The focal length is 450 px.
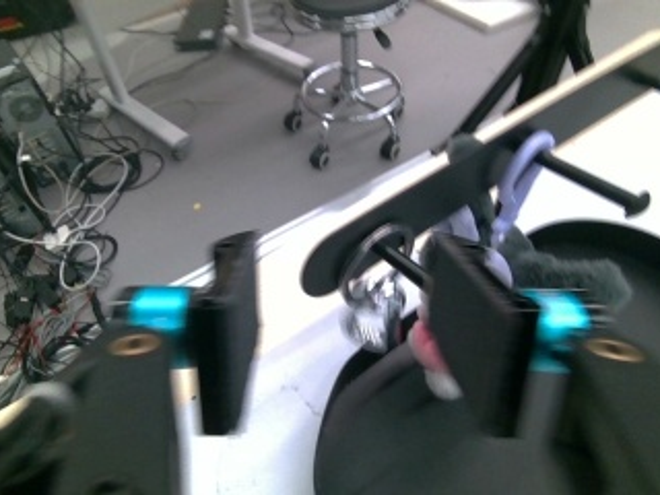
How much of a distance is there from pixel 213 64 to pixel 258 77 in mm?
231

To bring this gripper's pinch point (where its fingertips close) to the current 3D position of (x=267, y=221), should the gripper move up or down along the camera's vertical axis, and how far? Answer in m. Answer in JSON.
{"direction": "up", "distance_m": 0.081}

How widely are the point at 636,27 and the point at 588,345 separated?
7.667 ft

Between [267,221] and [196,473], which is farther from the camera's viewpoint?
[267,221]

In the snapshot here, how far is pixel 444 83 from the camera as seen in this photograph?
1676 mm

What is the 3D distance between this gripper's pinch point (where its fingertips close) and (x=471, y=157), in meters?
0.062

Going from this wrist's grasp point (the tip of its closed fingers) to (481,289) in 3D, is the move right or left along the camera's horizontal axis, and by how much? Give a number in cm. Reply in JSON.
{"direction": "right", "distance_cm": 2.5}

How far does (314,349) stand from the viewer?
0.311 metres

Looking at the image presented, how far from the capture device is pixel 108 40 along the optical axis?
6.582ft

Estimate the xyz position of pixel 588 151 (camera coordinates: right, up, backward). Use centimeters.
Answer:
(24.0, 8.9, -43.0)

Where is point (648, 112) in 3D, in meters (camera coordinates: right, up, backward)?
(0.316, 0.135, -0.464)

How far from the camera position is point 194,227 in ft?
4.132

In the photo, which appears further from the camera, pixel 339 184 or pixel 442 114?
pixel 442 114

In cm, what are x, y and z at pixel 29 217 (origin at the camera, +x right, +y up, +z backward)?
(-83.7, 8.4, -119.0)

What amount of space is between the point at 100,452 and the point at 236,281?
4.0 cm

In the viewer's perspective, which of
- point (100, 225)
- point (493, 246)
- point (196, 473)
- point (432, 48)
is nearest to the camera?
point (493, 246)

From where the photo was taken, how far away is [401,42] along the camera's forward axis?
1.881 m

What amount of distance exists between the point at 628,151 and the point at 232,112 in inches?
54.74

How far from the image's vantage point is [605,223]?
33.6cm

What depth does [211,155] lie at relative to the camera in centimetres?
145.2

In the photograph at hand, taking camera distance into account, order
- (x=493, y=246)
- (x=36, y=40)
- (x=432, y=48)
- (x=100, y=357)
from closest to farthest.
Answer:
(x=100, y=357), (x=493, y=246), (x=432, y=48), (x=36, y=40)

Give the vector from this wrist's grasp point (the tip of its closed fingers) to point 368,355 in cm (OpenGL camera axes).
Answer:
(2.1, -6.0, -16.8)

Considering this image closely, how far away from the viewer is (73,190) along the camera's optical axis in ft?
4.398

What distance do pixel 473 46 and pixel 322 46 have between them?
61.3 centimetres

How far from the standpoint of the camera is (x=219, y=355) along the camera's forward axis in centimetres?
7.7

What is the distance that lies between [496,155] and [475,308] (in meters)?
0.085

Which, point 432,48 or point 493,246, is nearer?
point 493,246
